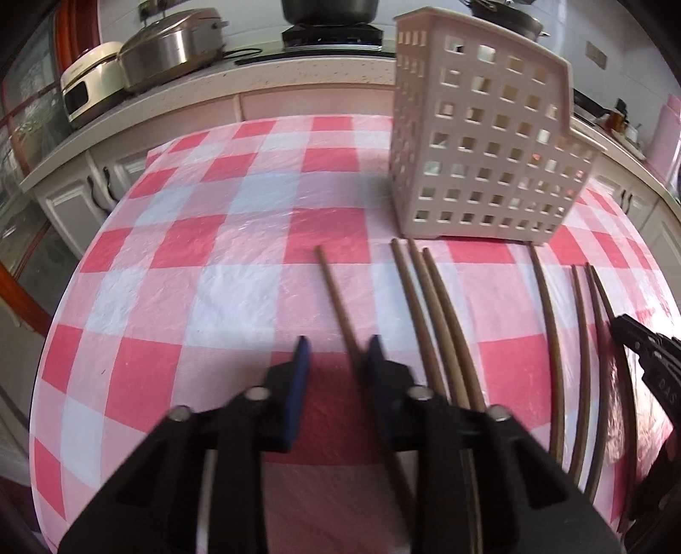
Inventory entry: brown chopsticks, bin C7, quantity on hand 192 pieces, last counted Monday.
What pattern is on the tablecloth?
Red and white checks
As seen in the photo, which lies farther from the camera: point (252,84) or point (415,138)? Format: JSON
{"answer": "point (252,84)"}
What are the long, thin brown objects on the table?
Chopsticks
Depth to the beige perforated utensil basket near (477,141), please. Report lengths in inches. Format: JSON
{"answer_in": 4.5}
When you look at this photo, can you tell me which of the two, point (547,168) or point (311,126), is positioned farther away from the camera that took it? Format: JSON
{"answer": "point (311,126)"}
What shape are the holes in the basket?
Square
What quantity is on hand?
192 pieces
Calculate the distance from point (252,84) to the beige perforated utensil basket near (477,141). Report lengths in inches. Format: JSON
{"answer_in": 13.0}
